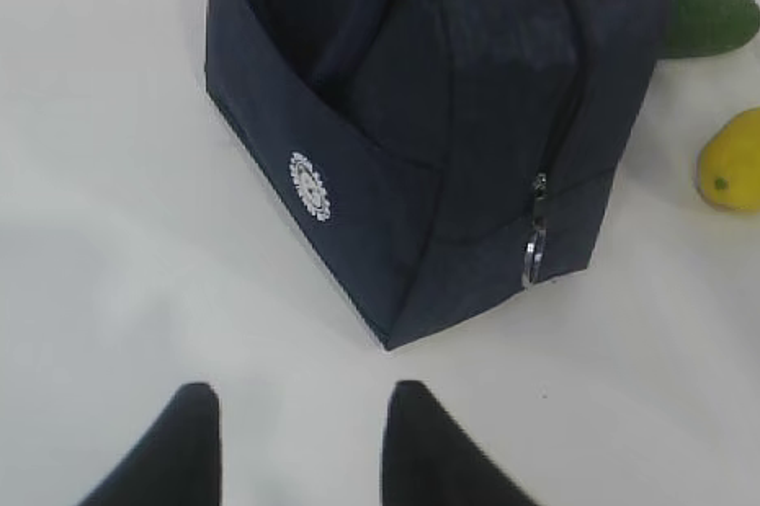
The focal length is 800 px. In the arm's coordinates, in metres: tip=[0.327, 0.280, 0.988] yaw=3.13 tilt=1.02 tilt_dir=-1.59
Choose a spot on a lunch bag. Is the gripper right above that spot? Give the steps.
Lunch bag: pixel (450, 77)
Going straight down, the gripper lands: below the picture
Gap right in the picture ~ 0.054 m
Gap up in the picture ~ 0.161 m
Picture right, in the arm's axes = (cos(yaw), sin(yaw)) = (cos(3.13), sin(3.13)) = (-1.000, 0.012)
Picture up, in the arm's axes = (-sin(yaw), cos(yaw)) = (-0.012, -1.000)
Move = gap right * picture right + gap up * picture up = 0.054 * (-1.000, 0.012) + 0.161 * (-0.012, -1.000) = (-0.056, -0.160) m
Goal = tip + move = (0.327, 0.280) + (-0.056, -0.160) = (0.271, 0.120) m
Length of the move = sqrt((-0.056)**2 + (-0.160)**2) = 0.170 m
Lined up (within 0.02 m)? 0.170 >= 0.02, so no
